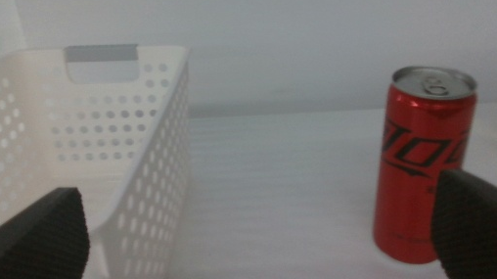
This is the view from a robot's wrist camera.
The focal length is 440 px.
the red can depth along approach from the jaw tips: 16.1 centimeters.
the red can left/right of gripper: Right.
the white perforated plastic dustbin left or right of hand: Left.
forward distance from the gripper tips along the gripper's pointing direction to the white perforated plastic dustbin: 31.6 centimeters.
